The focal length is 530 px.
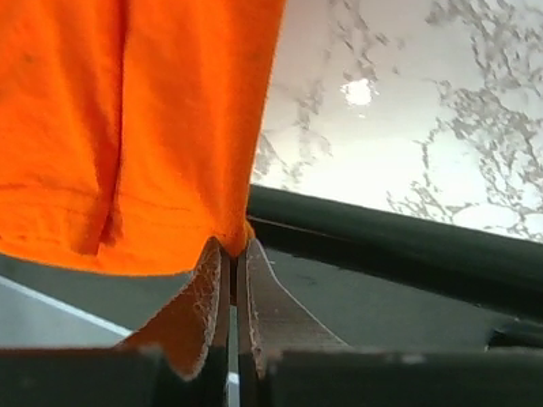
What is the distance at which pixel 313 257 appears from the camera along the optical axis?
10.43 inches

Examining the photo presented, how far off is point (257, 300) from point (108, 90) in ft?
0.467

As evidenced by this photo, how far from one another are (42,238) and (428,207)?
0.159 m

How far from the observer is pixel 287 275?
0.279 meters

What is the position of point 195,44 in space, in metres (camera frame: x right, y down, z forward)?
(-0.027, -0.056, 0.183)

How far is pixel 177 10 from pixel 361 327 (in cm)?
17.6

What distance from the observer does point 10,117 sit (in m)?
0.218

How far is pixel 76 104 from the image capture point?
207 millimetres

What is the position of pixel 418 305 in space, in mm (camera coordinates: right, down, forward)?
(67, 46, 249)

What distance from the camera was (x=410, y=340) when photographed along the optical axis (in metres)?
0.263

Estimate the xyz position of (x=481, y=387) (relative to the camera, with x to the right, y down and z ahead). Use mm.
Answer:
(13, 11, 33)

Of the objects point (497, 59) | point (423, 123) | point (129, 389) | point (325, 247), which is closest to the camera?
point (129, 389)

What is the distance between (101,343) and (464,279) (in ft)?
1.006

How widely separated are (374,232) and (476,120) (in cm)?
7.3

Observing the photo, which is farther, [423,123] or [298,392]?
[423,123]

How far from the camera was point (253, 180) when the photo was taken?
254mm

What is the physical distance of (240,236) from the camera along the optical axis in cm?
13.8

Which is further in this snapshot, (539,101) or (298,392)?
(539,101)

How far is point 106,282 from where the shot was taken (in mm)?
369

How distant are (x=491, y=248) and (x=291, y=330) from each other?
0.519ft

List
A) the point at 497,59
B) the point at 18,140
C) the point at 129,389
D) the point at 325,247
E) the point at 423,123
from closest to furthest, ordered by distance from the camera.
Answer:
1. the point at 129,389
2. the point at 497,59
3. the point at 423,123
4. the point at 18,140
5. the point at 325,247

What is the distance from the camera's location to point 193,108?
18.4cm

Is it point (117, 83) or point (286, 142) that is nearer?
point (117, 83)
